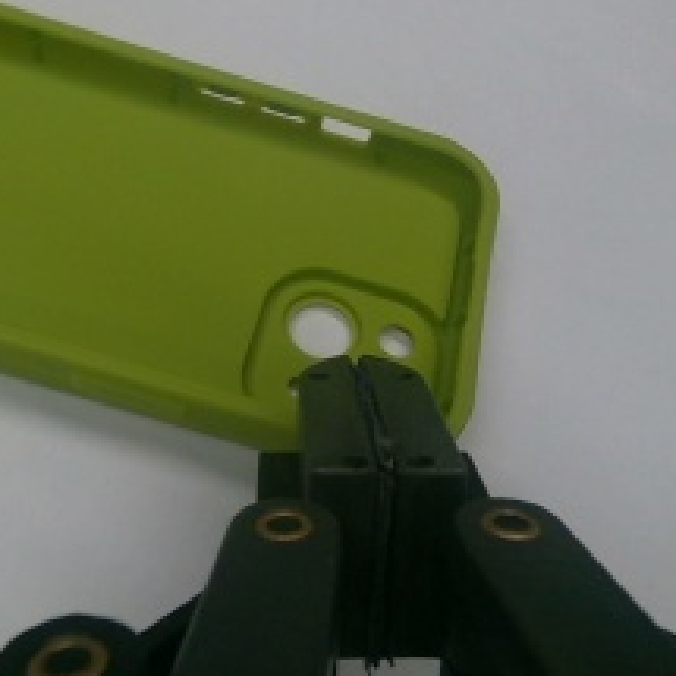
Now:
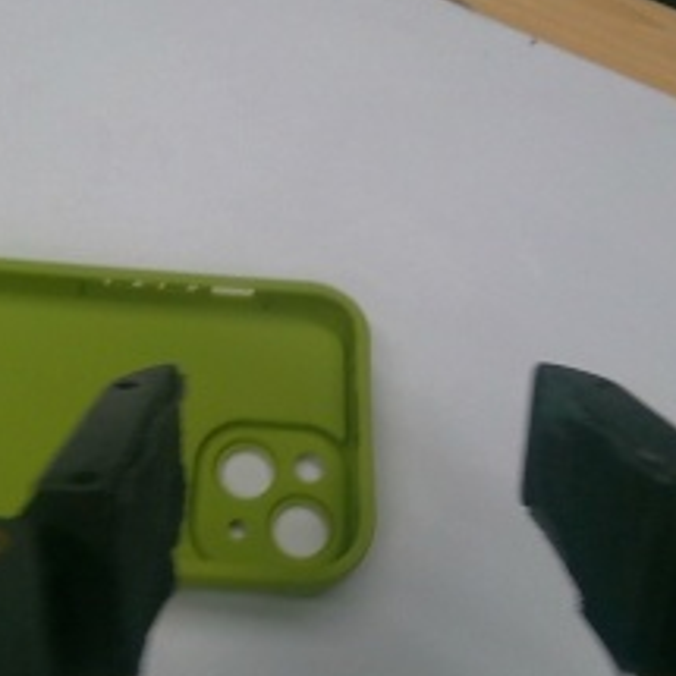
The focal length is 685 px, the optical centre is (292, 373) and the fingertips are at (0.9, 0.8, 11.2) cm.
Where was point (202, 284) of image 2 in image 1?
[312, 113]
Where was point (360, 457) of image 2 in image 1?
[462, 344]
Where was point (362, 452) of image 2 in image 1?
[467, 340]
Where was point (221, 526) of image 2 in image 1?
[280, 381]
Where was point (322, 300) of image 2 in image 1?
[452, 163]
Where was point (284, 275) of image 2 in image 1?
[408, 122]
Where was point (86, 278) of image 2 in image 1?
[181, 77]
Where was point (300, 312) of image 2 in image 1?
[417, 173]
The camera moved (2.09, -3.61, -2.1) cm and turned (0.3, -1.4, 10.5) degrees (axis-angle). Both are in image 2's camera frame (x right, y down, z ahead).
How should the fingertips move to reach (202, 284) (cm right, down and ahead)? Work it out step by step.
Same point in image 1: (312, 113)
Lens distortion: small
Corrected for the turn = (312, 113) rotated by (-0.3, 1.4, -10.5) degrees = (281, 116)
Shift in y = 116 - 284 = -168 px
Pixels from centre = 116 - 373 = -257 px
Depth = (focal length · move down - pixels from centre · move ahead) / shift = (685 · (-3.61) - (-257) · (-2.1)) / (-168) = (-2472.85 - 539.7) / (-168) = -3012.55 / (-168) = 17.9 cm
Right of the camera = (x - centre x) · depth / focal length = (202 - 292) · 17.9 / 685 = -2.4 cm
Down from the camera = (y - centre y) · depth / focal length = (284 - 373) · 17.9 / 685 = -2.3 cm
From the fingertips = (right, down, depth) - fingertips = (-2.4, -2.3, 17.9) - (0.9, 0.8, 11.2) = (-3.3, -3.1, 6.7) cm
Between the fingers? no
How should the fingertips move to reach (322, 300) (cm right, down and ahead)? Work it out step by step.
Same point in image 1: (452, 163)
Lens distortion: small
Corrected for the turn = (452, 163) rotated by (-0.3, 1.4, -10.5) degrees = (428, 139)
Shift in y = 139 - 300 = -161 px
Pixels from centre = 139 - 373 = -234 px
Depth = (focal length · move down - pixels from centre · move ahead) / shift = (685 · (-3.61) - (-234) · (-2.1)) / (-161) = (-2472.85 - 491.4) / (-161) = -2964.25 / (-161) = 18.4 cm
Right of the camera = (x - centre x) · depth / focal length = (322 - 292) · 18.4 / 685 = 0.8 cm
Down from the camera = (y - centre y) · depth / focal length = (300 - 373) · 18.4 / 685 = -2.0 cm
From the fingertips = (right, down, depth) - fingertips = (0.8, -2.0, 18.4) - (0.9, 0.8, 11.2) = (-0.1, -2.8, 7.2) cm
Between the fingers? no
